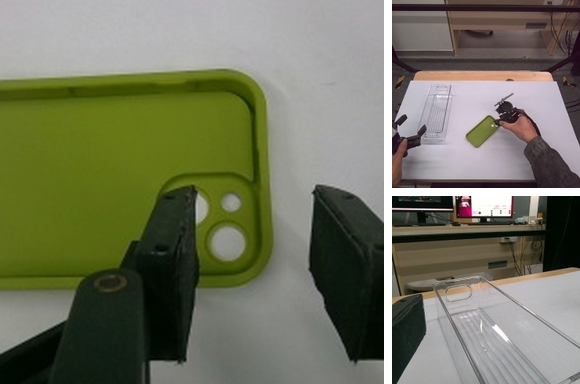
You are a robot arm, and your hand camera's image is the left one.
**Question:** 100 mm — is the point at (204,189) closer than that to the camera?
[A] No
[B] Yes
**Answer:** A

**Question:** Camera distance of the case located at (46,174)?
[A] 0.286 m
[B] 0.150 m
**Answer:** B

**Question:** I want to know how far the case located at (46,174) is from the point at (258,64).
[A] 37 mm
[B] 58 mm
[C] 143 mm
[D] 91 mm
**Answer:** D

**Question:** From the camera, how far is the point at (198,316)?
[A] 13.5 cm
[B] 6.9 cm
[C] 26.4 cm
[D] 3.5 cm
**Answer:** A

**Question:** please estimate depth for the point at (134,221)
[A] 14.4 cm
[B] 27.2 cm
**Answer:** A

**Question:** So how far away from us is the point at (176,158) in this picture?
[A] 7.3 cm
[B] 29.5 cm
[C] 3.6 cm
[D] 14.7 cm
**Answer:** D

